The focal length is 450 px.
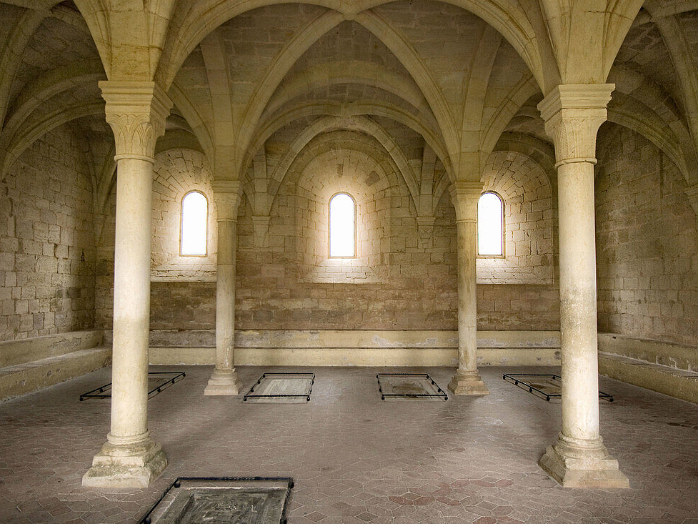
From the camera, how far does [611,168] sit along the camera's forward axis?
444 inches

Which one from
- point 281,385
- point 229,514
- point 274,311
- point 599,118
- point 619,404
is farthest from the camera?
point 274,311

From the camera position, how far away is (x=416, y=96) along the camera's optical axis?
9.01 metres

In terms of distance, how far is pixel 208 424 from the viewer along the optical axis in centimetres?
655

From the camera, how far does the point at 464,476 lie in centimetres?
472

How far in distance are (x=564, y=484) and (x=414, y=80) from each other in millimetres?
6828

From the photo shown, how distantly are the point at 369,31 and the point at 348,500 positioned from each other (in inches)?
271

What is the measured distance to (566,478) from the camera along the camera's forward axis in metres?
4.43

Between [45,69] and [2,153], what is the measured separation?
70.7 inches

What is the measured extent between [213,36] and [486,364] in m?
9.73

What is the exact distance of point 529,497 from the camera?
13.8 ft

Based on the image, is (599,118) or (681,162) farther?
(681,162)

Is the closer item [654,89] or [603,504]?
[603,504]

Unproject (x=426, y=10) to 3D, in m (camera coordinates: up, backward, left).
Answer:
(3.94, -7.12, -1.21)

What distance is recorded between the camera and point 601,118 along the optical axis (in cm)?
481

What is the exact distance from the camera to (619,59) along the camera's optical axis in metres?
8.24

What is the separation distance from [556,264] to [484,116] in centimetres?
561

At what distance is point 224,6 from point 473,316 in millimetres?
6545

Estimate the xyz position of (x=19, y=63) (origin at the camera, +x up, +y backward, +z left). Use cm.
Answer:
(340, -779, 564)

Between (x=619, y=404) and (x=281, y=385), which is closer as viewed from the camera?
(x=619, y=404)

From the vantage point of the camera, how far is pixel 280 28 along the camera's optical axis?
24.6 feet

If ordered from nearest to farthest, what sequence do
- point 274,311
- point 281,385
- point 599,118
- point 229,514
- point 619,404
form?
point 229,514
point 599,118
point 619,404
point 281,385
point 274,311

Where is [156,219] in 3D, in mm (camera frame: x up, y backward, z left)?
(1128, -12176, 5145)
